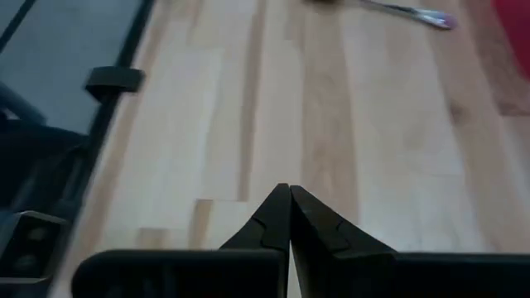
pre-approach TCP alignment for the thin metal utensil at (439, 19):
right: 179 millimeters, then up: 87 millimeters
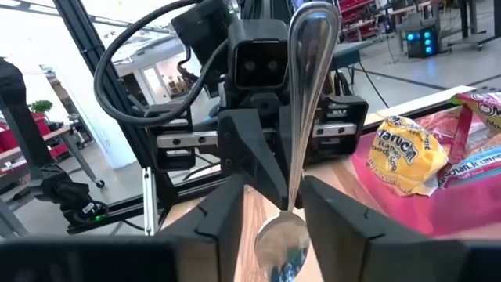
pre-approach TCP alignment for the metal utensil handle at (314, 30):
right: 12 millimeters, then up: 61 millimeters
